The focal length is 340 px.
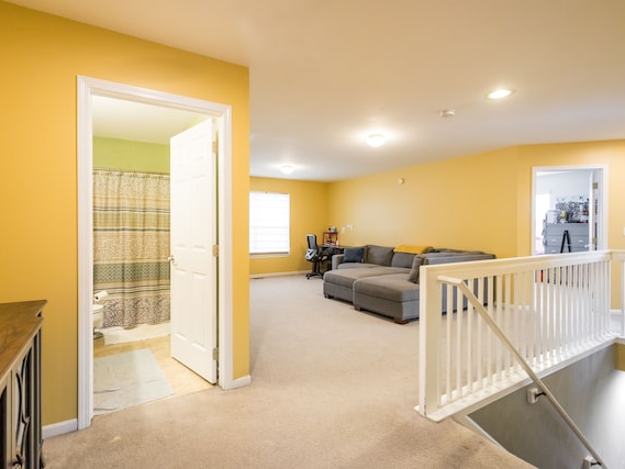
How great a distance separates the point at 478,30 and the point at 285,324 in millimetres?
3424

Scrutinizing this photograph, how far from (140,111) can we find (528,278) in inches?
146

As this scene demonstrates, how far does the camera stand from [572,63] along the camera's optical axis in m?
2.43

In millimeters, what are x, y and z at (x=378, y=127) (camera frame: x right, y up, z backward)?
(783, 1264, -4083)

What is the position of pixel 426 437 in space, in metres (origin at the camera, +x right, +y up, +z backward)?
(0.64, -1.14, -1.93)

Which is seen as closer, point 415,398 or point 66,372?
point 66,372

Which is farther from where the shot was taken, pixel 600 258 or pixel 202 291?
pixel 600 258

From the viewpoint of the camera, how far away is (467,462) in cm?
173

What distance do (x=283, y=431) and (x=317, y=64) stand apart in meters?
2.43

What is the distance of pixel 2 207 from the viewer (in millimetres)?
1797

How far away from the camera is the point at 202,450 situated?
5.95ft

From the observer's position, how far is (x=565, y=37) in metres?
2.11

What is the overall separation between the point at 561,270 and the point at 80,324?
3672 millimetres

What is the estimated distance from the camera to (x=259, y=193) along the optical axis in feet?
26.1

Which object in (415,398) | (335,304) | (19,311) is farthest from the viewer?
(335,304)

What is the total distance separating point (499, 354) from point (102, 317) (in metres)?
3.76

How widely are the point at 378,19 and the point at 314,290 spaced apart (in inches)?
199

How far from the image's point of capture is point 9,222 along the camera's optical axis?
1.81 meters

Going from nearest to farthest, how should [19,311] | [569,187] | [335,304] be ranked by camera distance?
[19,311] < [335,304] < [569,187]

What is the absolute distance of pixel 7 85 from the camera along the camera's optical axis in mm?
1792

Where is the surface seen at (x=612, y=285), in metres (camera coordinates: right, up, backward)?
(3.89, -0.66, -4.44)

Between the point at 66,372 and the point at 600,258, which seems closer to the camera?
the point at 66,372

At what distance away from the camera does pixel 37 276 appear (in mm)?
1877
